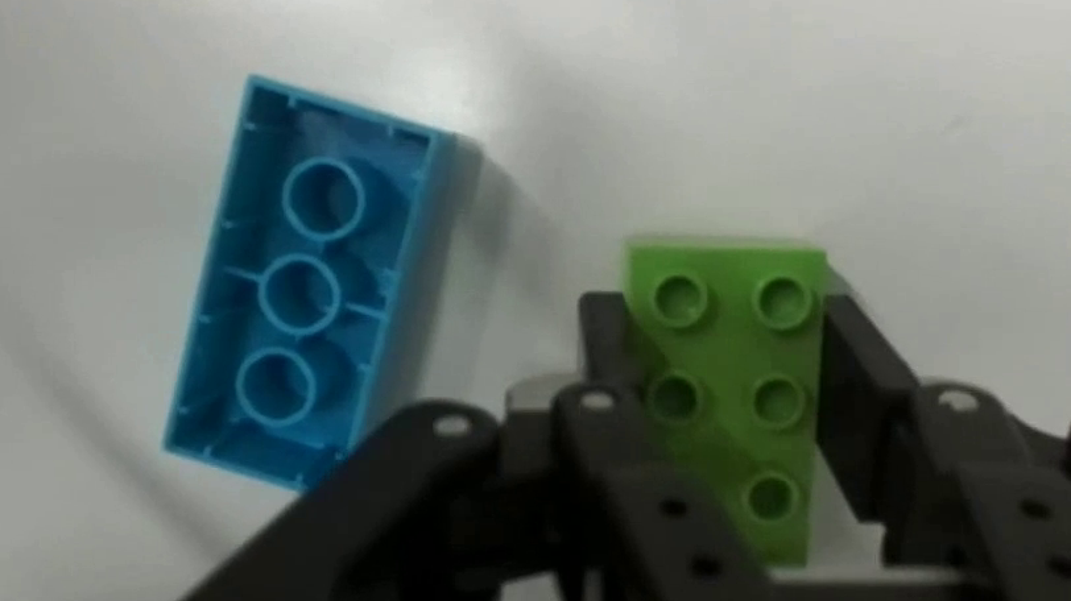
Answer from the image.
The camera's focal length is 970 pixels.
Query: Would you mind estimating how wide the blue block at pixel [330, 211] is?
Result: Approximately 1.3 in
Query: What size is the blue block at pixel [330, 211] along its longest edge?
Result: Approximately 2.5 in
